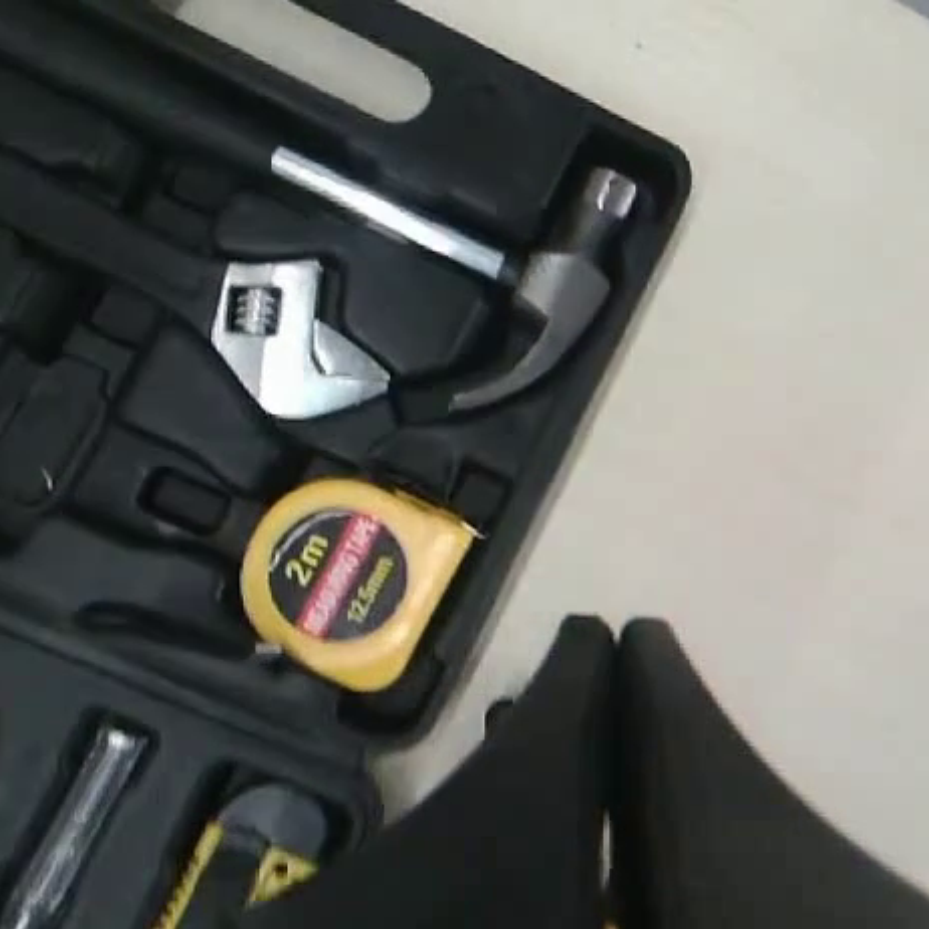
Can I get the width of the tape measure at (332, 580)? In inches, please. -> 2 inches, roughly.
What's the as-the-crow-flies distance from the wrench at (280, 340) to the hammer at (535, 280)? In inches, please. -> Just about 3 inches.
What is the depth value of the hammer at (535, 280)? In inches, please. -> I'd estimate 12 inches.
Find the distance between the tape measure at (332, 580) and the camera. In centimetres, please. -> 28 centimetres, roughly.
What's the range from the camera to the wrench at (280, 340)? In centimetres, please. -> 29 centimetres from the camera.
